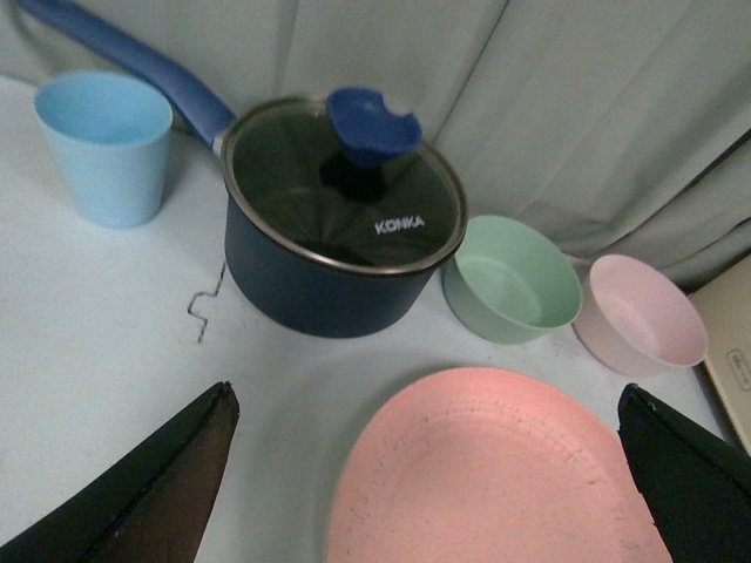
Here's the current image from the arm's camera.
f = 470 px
Question: In the camera view, is neither 'the gripper is right of the blue cup' nor 'the blue cup is left of the gripper' false?
Answer: yes

Question: If the robot shifts sideways to the camera's left, does it go toward or away from the pink bowl at 637,323?
Answer: away from

Question: From the camera's view, which side of the blue cup, left or right, is farther from the gripper?
Answer: left

Question: To find the pink bowl at 637,323 in a copy of this photo rotated 180 degrees, should you look on the right or left?
Answer: left

Question: Of two statements, 'the green bowl at 512,286 is left of the centre' and 'the green bowl at 512,286 is right of the centre', which is true, the second or the first?
Answer: the second

